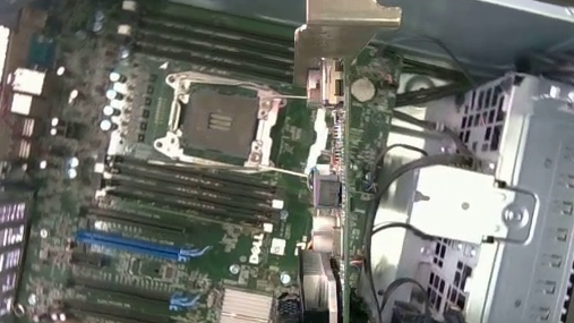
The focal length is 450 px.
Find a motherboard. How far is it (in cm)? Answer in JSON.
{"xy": [179, 151], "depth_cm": 37.7}
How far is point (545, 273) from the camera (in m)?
0.311
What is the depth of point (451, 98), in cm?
40.3
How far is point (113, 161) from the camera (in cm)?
37.4
